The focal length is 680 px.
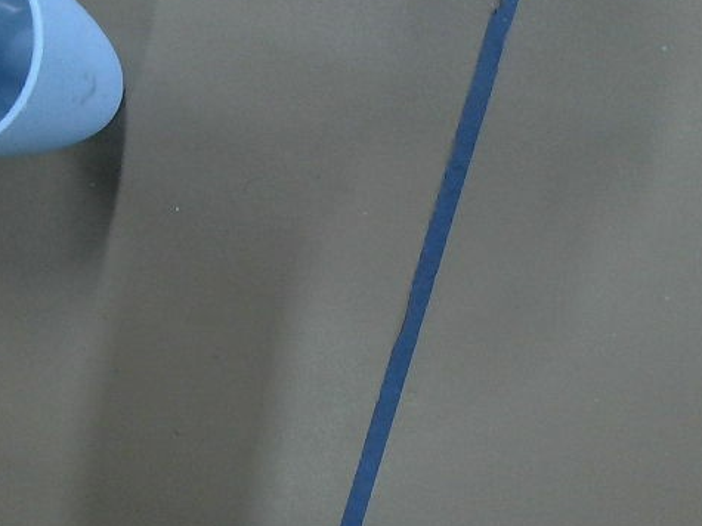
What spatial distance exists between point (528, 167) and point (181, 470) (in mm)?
223

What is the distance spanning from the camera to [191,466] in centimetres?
33.8

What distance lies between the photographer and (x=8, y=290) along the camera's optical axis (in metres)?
0.331

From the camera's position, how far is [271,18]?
312 mm

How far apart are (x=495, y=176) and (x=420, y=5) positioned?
8.5 cm

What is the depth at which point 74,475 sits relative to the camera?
34.1 cm

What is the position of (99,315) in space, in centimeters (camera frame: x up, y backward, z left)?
(-2.6, -33.1, 12.3)

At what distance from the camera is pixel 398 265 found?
0.323m

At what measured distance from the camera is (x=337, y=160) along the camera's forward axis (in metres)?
0.318

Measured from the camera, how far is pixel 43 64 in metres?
0.218

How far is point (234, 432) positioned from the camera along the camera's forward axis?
1.099 feet

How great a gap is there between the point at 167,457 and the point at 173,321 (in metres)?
0.069

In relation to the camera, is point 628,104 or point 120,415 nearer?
point 628,104

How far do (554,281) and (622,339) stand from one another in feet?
0.136

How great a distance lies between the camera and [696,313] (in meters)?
0.320

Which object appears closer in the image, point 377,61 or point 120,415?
point 377,61

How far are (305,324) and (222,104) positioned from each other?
111mm

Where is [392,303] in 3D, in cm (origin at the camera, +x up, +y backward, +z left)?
(-1.9, -32.5, -2.0)

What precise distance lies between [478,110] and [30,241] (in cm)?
22.3

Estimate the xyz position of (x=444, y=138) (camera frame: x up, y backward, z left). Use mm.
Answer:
(57, -315, -43)
